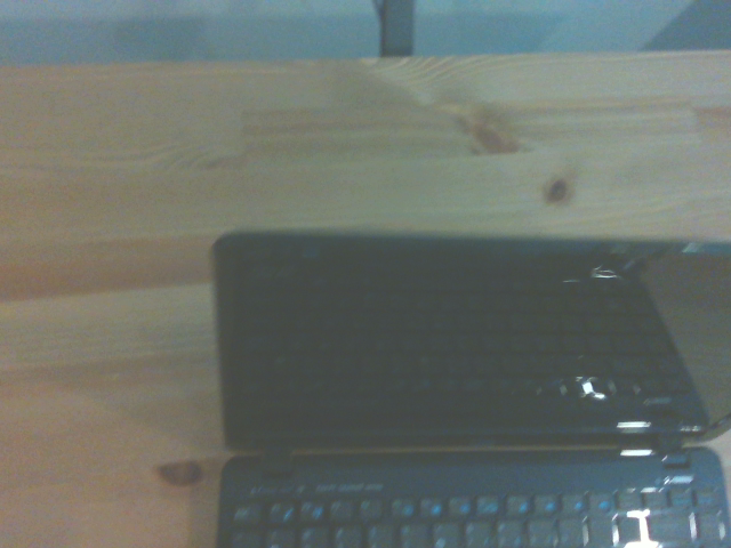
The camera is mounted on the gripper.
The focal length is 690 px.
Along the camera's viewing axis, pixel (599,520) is 38 centimetres out.
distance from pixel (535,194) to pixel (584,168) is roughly 5 centimetres
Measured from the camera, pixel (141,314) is 43 centimetres away.
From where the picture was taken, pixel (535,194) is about 50 centimetres away.
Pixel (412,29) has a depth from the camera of 58 centimetres.
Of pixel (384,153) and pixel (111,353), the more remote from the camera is pixel (384,153).
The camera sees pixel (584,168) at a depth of 51 centimetres.
